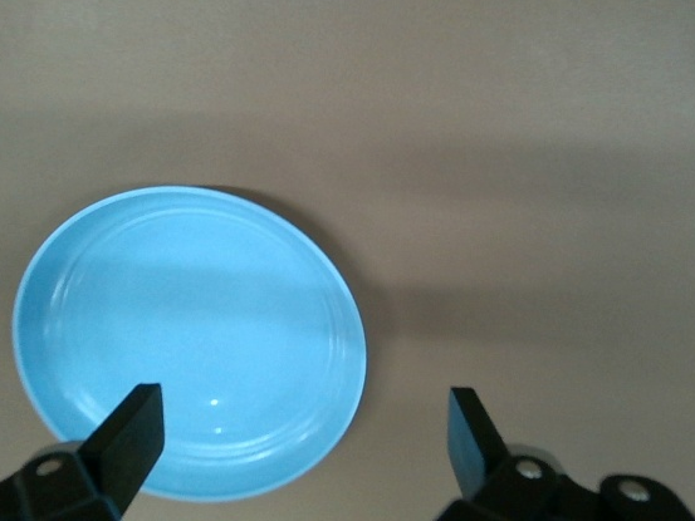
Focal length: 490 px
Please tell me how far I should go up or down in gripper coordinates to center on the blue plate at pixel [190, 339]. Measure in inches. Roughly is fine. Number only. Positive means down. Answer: 1
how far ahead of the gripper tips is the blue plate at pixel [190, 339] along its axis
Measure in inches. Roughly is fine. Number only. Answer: 5
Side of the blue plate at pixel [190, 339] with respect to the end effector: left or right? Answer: left
